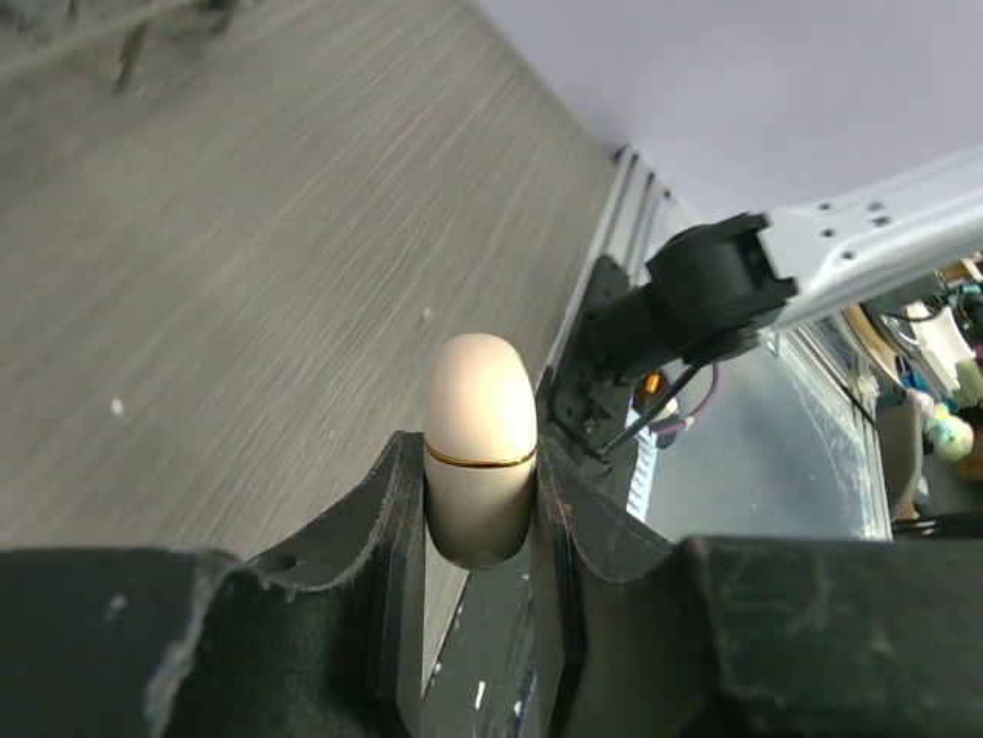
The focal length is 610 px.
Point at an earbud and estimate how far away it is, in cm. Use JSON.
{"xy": [479, 422], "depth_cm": 11.4}
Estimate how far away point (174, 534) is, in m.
0.246
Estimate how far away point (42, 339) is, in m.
0.240
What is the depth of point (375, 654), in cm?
7.0
